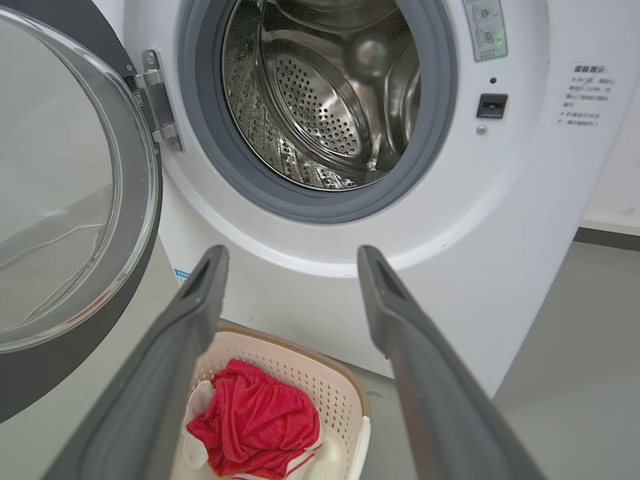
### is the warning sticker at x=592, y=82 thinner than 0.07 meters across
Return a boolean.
True

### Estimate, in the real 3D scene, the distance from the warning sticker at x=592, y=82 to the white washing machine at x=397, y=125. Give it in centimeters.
49.5 centimeters

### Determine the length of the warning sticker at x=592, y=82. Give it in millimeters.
47 millimeters

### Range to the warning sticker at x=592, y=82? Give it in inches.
9.7 inches

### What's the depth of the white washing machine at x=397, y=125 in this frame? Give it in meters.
0.725 meters

